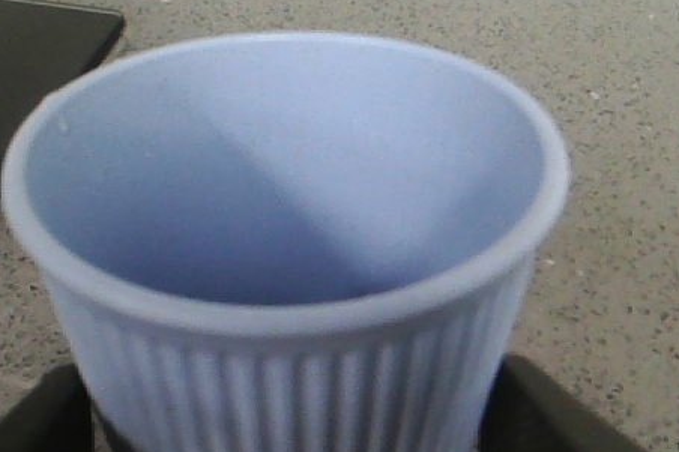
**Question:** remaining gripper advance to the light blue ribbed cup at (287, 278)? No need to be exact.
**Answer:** ~6 cm

